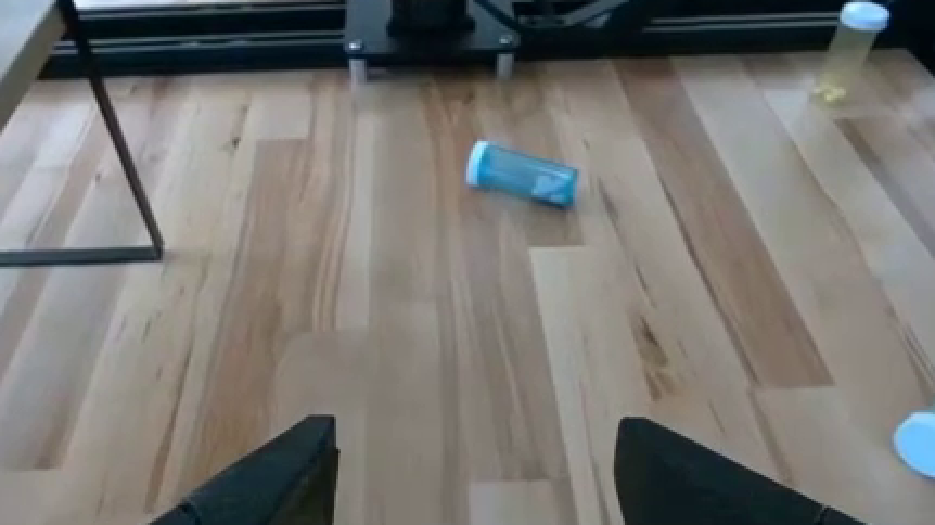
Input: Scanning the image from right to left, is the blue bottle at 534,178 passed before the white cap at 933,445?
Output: no
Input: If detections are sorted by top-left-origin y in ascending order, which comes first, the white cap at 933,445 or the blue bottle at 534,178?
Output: the blue bottle
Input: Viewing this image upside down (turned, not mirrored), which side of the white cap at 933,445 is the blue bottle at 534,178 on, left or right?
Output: right
